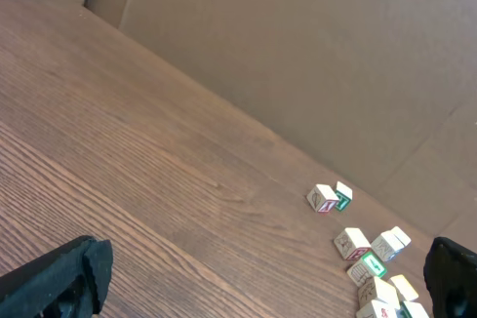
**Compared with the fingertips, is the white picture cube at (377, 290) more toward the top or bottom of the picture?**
bottom

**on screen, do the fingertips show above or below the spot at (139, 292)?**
above

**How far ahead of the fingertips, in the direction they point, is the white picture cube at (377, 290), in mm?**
about 170 millimeters

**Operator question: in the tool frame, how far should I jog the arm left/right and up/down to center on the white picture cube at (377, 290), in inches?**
5.3 inches right, 8.9 inches down

